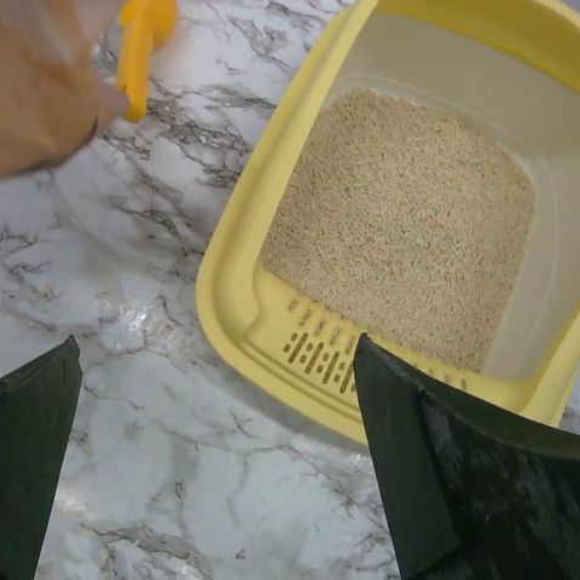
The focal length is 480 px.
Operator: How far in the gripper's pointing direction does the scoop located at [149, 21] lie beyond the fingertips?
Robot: 0.387 m in the pointing direction.
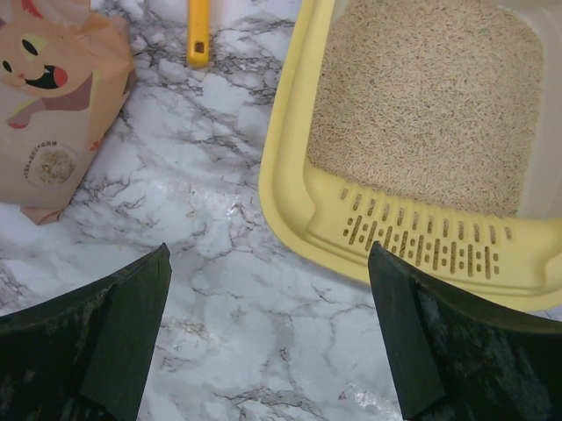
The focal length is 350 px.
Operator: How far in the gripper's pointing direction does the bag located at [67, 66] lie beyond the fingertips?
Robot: 0.222 m in the pointing direction.
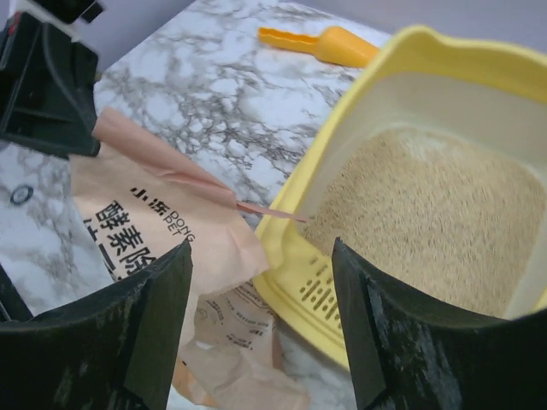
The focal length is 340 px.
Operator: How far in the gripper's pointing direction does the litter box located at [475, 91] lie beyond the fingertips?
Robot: 0.287 m in the pointing direction.
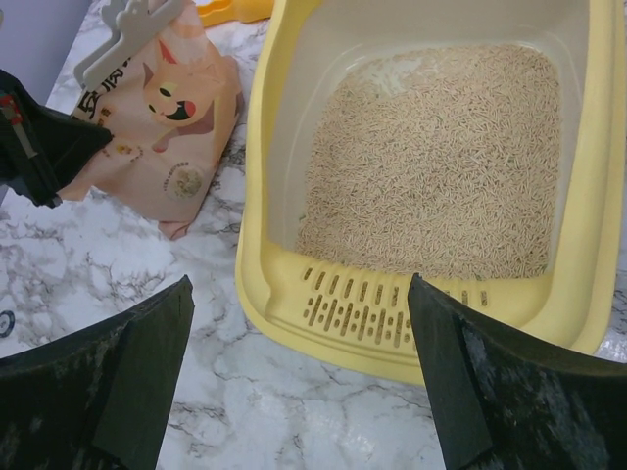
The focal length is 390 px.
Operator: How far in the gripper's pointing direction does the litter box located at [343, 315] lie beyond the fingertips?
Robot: 0.060 m in the pointing direction.
